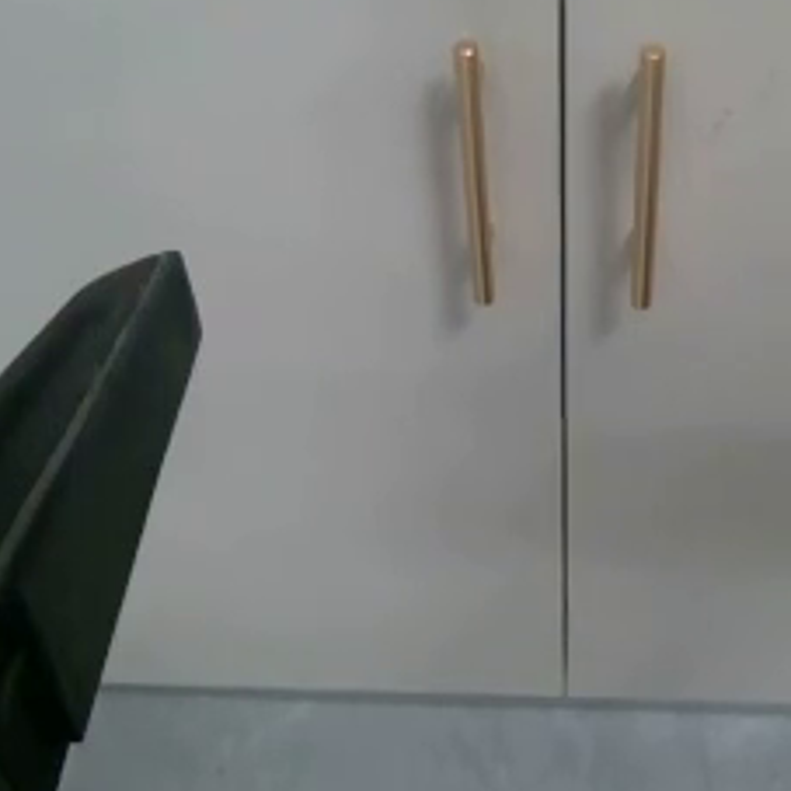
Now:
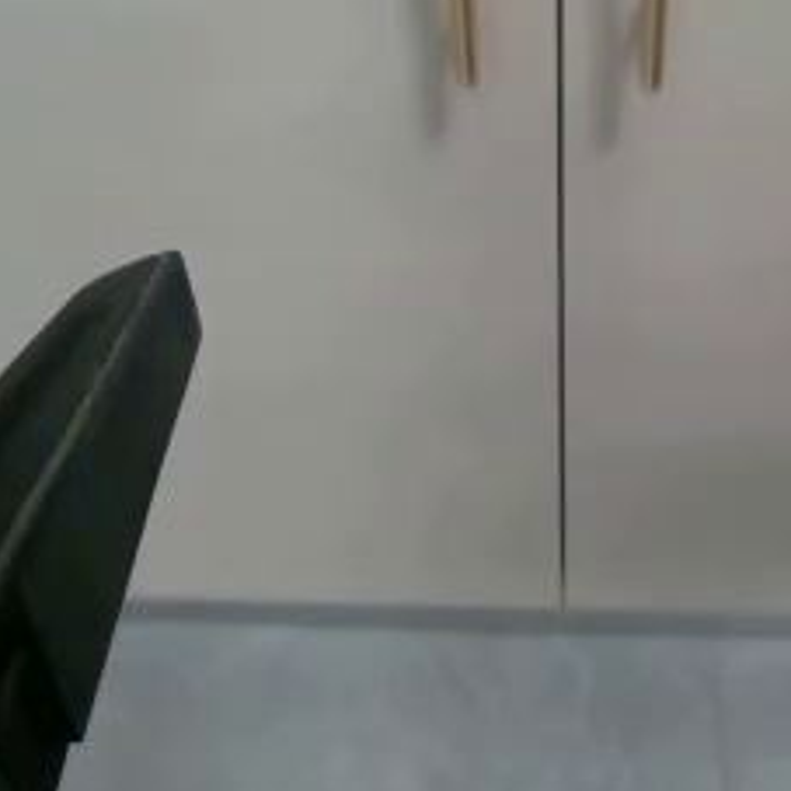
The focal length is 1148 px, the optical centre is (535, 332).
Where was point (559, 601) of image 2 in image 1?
[558, 691]
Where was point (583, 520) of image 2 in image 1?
[582, 623]
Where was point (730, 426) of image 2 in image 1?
[713, 550]
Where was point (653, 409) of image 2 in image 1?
[644, 536]
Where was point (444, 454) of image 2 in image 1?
[458, 570]
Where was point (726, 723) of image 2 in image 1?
out of view
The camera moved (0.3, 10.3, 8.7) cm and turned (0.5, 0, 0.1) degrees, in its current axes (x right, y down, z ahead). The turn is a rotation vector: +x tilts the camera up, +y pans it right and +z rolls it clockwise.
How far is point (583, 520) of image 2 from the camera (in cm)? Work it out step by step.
Same point in image 1: (582, 623)
Lens distortion: small
Corrected for the turn = (582, 623) rotated by (-0.5, 0, -0.1) degrees = (583, 634)
Shift in y = 634 - 520 = 114 px
Pixels from centre = 634 - 332 = 302 px
Depth = (focal length × move down - pixels from centre × move ahead) / shift = (1148 × 10.3 - 302 × 8.7) / 114 = (11824.4 - 2627.4) / 114 = 9197 / 114 = 80.7 cm
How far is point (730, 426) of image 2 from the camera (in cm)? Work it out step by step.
Same point in image 1: (713, 550)
Lens distortion: small
Corrected for the turn = (713, 550) rotated by (-0.5, 0, -0.1) degrees = (714, 560)
Shift in y = 560 - 426 = 134 px
Pixels from centre = 560 - 332 = 228 px
Depth = (focal length × move down - pixels from centre × move ahead) / shift = (1148 × 10.3 - 228 × 8.7) / 134 = (11824.4 - 1983.6) / 134 = 9840.8 / 134 = 73.4 cm
